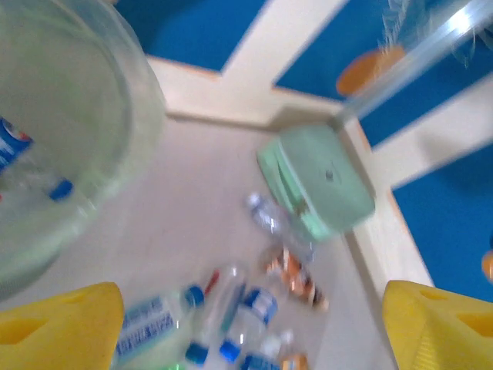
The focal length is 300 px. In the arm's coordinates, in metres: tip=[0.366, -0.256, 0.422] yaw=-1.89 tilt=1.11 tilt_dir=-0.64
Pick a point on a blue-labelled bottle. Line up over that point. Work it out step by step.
Blue-labelled bottle: at (11, 147)
Where the gripper would land: (83, 358)
Offset right in the picture: about -0.140 m
Offset up in the picture: about 0.194 m
Picture right, in the arm's axes = (cos(yaw), sin(yaw)) = (cos(-1.89), sin(-1.89)) = (-0.314, -0.949)
Picture up, in the arm's axes = (-sin(yaw), cos(yaw)) = (0.949, -0.314)
Move = offset right * picture right + offset up * picture up = -0.140 * (-0.314, -0.949) + 0.194 * (0.949, -0.314) = (0.228, 0.072) m
Goal = tip + move = (0.366, -0.256) + (0.228, 0.072) = (0.594, -0.184) m
Distance to move = sqrt(0.228^2 + 0.072^2) = 0.239 m
Lined up already (within 0.02 m)? 0.239 >= 0.02, so no
